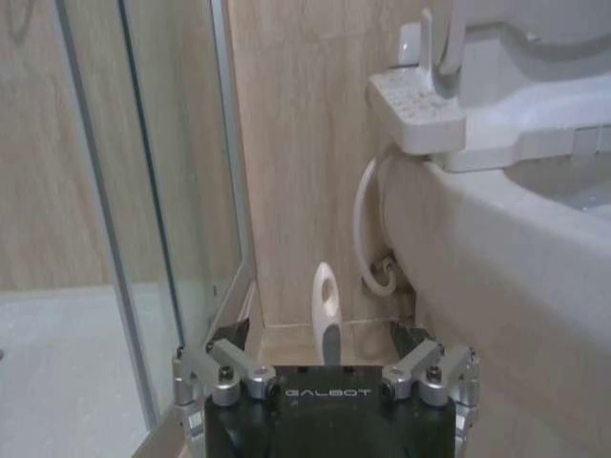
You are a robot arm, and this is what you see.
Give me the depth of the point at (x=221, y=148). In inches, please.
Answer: It's 25.9 inches away.
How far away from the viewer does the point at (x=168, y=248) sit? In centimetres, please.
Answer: It's roughly 47.9 centimetres from the lens.
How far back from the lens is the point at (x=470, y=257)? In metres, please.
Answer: 0.381 metres, roughly.
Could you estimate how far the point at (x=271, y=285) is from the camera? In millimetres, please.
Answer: Maybe 777 millimetres.
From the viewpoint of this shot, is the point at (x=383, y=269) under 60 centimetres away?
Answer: No
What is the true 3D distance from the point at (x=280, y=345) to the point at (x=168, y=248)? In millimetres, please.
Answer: I'd say 398 millimetres.
